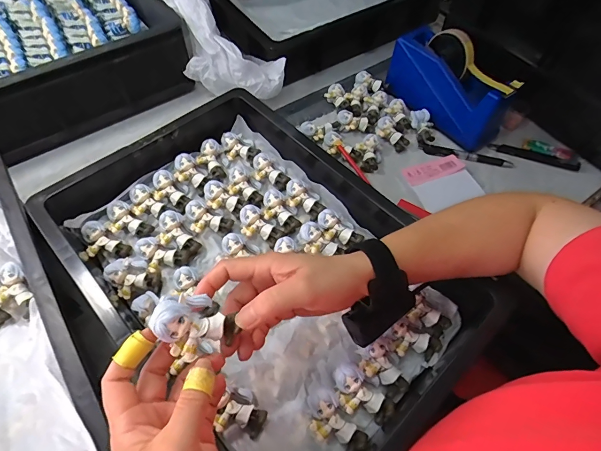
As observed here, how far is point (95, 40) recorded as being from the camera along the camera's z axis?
0.587 m

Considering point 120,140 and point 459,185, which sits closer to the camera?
point 459,185

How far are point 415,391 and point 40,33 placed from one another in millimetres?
749

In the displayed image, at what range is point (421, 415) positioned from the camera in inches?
12.03

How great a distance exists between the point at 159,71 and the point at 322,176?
0.321 metres

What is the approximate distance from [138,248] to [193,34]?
36.3 centimetres

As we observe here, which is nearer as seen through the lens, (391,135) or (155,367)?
(155,367)

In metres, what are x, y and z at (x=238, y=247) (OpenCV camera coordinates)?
(-0.073, 0.026, 0.427)

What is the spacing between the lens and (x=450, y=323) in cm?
38.0

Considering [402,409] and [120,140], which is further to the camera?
[120,140]

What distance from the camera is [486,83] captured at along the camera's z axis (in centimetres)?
47.4

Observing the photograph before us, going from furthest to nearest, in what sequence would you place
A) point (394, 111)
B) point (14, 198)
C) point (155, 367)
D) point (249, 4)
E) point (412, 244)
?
point (249, 4), point (394, 111), point (14, 198), point (412, 244), point (155, 367)

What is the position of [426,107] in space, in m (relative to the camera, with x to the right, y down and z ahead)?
(0.190, -0.179, 0.551)

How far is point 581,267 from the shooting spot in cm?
27.2

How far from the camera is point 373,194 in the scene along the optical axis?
422 mm

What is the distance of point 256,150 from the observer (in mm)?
514

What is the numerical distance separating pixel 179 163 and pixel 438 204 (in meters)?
0.354

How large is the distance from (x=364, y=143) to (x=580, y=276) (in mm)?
333

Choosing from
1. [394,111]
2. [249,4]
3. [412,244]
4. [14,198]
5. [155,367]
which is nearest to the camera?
[155,367]

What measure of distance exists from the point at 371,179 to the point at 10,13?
0.661 metres

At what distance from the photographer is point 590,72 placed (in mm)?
428

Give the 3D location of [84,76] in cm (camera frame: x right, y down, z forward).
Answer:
(-31.2, -21.5, 52.6)

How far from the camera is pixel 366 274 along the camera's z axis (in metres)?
0.295
